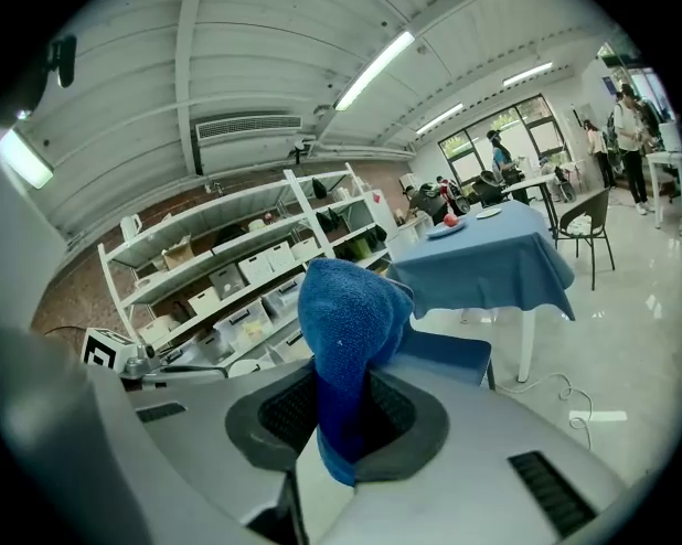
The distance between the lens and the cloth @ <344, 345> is 8.4 cm.
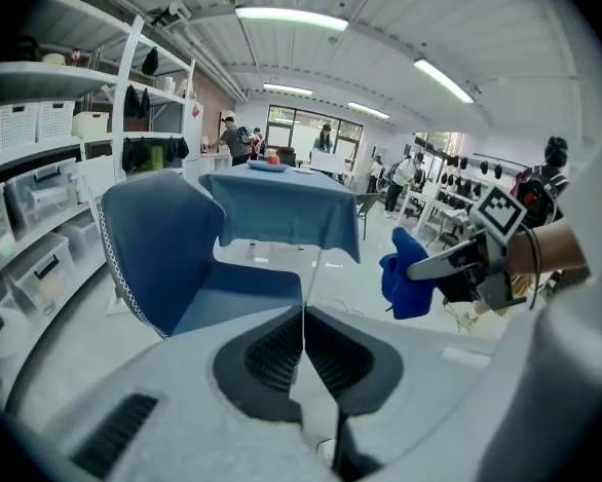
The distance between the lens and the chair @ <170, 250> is 34.9 cm.
